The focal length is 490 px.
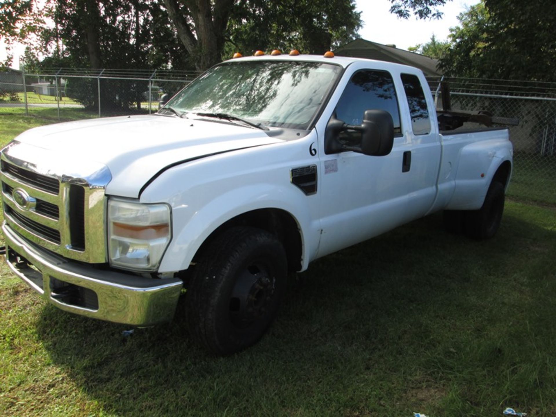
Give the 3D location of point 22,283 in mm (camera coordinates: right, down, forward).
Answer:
(-2078, 607, 3979)

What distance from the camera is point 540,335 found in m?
3.58

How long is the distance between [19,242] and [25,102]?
782 inches

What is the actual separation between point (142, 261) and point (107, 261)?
206 millimetres

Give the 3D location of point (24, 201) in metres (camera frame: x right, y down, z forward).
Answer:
(-1.50, -0.04, 2.89)

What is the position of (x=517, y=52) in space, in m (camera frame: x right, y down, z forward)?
(6.95, -4.52, 14.16)

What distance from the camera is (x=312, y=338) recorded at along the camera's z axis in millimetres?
3402

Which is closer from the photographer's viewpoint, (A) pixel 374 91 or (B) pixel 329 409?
(B) pixel 329 409

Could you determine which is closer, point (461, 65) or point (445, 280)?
point (445, 280)

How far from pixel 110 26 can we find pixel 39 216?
989 inches

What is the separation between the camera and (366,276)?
461 cm

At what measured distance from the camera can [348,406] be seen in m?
2.73

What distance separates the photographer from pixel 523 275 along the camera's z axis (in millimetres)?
4879

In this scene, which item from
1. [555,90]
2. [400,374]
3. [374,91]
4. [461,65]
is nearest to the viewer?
[400,374]

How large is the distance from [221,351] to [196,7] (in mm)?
14432

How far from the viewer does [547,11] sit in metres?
12.5

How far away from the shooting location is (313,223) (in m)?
3.42

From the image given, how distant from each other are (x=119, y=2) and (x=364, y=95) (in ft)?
78.9

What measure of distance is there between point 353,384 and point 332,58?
8.41 feet

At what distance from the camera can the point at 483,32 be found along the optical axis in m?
15.7

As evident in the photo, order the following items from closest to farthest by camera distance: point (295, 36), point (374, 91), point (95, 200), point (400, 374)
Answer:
1. point (95, 200)
2. point (400, 374)
3. point (374, 91)
4. point (295, 36)

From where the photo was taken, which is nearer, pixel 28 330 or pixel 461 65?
pixel 28 330

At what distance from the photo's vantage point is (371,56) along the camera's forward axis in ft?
79.5
